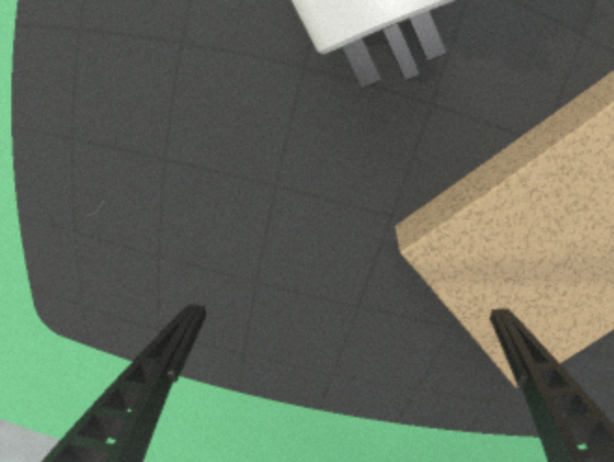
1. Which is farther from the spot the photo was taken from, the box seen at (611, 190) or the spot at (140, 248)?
The spot at (140, 248).
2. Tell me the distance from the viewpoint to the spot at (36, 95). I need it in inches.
About 5.7 inches.
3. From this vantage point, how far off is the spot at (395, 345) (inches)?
About 7.3 inches.
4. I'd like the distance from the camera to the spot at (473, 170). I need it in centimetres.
About 14.3 centimetres.
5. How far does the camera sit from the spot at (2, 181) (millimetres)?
About 167 millimetres.
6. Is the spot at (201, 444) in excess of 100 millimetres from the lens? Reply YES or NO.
YES.
